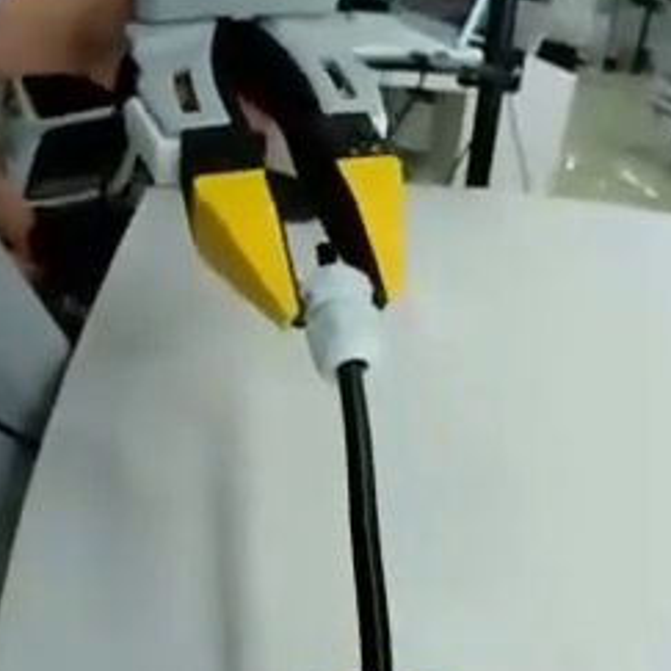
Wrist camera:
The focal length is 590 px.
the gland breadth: 1.9 centimetres
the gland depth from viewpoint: 14.9 centimetres
